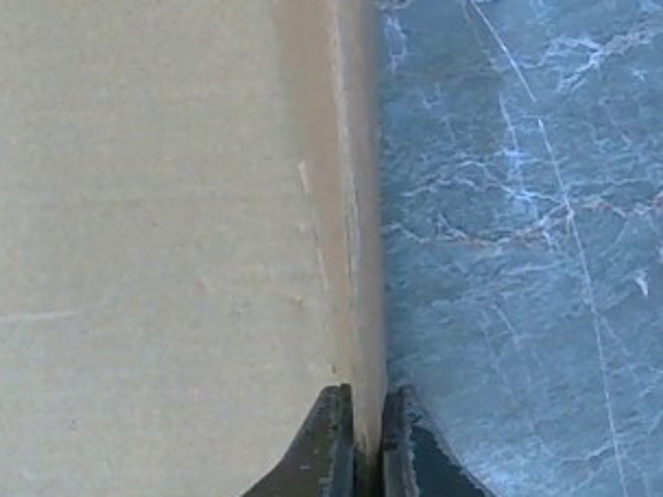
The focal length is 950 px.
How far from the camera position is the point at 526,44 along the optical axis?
0.200 m

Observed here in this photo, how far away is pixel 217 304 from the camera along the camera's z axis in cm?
18.5

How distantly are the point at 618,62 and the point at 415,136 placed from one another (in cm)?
4.6

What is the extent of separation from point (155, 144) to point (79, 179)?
0.016 m

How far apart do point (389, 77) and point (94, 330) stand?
0.260 ft

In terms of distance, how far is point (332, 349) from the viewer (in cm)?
18.1

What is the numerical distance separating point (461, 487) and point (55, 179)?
4.69 inches

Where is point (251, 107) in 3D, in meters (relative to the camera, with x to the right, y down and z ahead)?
(-0.015, -0.027, 0.188)

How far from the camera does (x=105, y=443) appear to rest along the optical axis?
0.182 metres

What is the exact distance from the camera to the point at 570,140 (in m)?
0.196

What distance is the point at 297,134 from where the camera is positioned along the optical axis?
187 mm

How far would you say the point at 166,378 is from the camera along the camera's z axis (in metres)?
0.184

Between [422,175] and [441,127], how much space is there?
11 mm

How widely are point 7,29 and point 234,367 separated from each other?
8.1cm

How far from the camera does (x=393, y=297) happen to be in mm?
192

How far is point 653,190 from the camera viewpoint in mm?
194

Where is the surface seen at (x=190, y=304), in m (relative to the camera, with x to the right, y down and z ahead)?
(-0.027, 0.011, 0.185)

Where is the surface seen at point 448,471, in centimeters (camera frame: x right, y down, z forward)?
(1.3, 2.5, 10.4)
